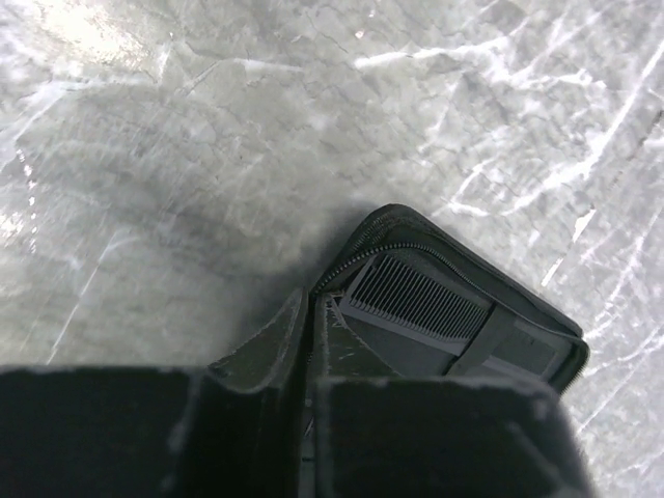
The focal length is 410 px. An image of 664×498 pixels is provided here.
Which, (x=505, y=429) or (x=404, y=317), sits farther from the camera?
(x=404, y=317)

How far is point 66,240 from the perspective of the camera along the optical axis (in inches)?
5.00

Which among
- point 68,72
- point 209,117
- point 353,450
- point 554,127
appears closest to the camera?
point 353,450

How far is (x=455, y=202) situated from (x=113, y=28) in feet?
0.519

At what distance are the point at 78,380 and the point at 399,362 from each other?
165 mm

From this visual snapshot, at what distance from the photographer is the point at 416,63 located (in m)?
0.168

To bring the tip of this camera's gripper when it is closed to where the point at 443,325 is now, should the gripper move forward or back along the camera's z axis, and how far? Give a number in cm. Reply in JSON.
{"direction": "forward", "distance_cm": 3.2}

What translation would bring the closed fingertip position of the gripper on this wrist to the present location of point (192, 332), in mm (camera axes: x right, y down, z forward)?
(-48, 14, 7)

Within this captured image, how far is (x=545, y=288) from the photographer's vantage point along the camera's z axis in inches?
10.47

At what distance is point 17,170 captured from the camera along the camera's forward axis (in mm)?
116

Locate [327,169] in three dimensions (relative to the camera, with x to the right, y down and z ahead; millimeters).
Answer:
(-1, -33, 163)

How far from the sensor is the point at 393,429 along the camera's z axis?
3.1cm

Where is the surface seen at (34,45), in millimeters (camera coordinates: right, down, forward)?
(-81, -56, 109)

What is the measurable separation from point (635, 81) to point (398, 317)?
0.219 meters

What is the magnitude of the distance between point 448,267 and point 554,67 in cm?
12.7

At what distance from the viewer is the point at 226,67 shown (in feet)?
0.440

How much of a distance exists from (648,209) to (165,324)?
13.43 inches

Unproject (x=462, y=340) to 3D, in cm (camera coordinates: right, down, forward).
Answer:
(6.3, 4.3, 19.4)

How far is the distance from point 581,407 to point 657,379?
142 mm

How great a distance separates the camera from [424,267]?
16.2 centimetres

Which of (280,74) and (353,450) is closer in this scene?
(353,450)

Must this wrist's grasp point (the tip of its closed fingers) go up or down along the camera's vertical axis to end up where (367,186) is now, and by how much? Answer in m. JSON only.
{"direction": "up", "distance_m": 0.046}

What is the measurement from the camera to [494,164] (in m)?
0.208

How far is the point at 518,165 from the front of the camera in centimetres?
21.7

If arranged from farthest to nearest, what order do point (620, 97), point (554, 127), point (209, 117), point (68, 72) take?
point (620, 97) → point (554, 127) → point (209, 117) → point (68, 72)

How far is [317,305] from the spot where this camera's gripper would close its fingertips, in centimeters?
2.1

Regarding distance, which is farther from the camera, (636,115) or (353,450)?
(636,115)
